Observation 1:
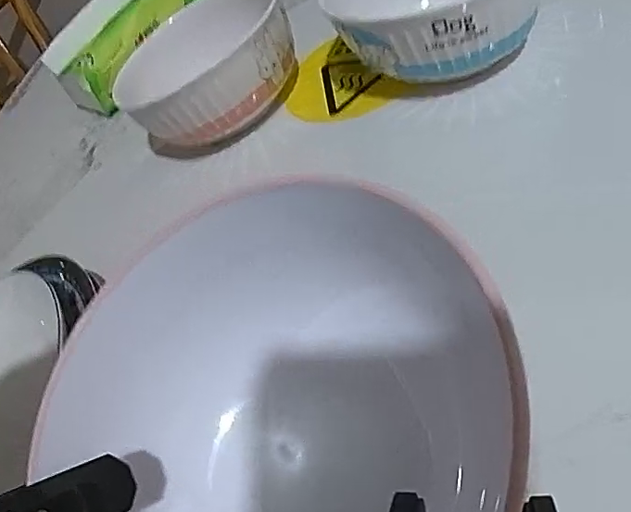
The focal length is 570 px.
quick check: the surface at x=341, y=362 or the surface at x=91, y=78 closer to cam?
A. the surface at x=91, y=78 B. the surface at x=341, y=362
B
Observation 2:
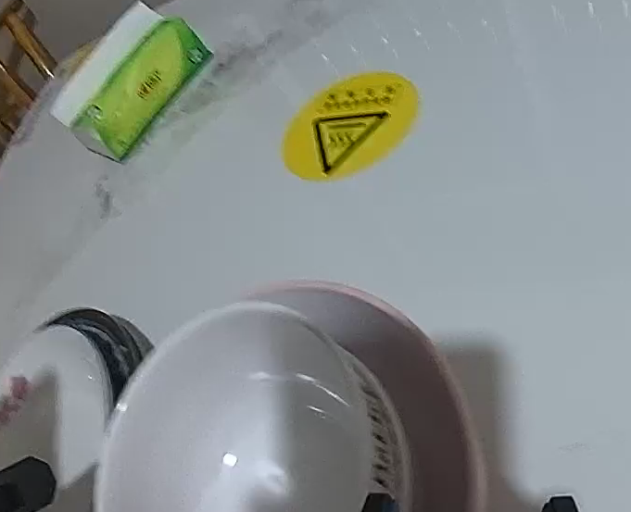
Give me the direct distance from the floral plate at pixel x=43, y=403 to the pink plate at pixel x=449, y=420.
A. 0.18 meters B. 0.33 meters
B
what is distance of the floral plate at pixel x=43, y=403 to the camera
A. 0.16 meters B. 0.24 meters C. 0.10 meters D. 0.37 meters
D
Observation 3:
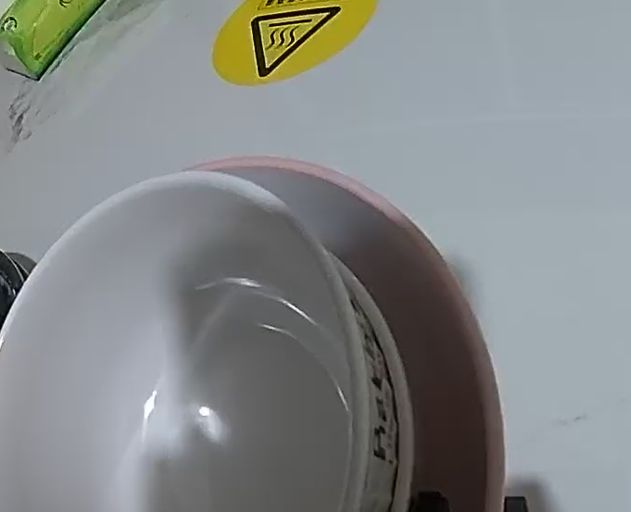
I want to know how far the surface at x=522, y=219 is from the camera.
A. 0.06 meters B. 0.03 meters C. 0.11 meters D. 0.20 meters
D
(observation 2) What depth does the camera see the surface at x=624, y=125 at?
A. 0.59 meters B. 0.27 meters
B
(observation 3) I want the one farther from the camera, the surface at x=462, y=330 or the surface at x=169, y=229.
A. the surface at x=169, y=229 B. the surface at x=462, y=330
A
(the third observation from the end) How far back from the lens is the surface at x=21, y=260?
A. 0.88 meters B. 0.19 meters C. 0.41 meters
C
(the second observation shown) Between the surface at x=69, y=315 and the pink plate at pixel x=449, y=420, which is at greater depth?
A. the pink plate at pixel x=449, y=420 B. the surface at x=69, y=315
B
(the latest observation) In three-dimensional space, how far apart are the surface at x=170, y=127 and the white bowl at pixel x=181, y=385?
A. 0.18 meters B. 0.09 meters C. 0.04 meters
A
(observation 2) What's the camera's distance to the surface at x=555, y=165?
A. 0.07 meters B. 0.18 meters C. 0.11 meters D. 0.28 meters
D
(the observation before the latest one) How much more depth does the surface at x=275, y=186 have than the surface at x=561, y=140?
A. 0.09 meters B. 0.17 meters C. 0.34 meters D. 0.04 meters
A
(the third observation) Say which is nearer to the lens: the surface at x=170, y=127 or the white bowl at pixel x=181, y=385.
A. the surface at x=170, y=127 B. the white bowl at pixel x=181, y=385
B
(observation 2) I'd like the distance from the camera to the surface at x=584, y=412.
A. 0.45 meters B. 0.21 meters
B
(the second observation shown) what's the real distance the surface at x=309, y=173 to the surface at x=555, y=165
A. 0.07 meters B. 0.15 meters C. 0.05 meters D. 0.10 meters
B
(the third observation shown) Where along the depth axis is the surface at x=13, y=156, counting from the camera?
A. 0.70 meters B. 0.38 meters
B
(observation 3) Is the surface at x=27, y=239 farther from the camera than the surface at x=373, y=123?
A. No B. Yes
B
